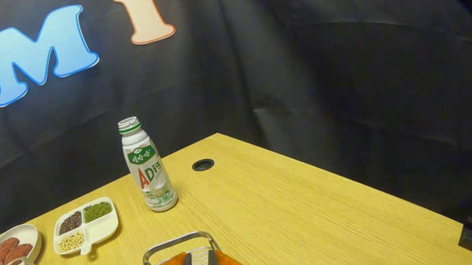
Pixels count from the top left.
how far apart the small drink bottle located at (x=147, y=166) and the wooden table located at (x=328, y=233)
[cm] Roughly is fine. 30 cm
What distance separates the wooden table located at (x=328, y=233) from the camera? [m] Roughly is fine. 0.26 m
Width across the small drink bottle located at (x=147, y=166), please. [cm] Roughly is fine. 6 cm
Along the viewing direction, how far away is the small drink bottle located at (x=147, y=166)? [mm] 355 mm
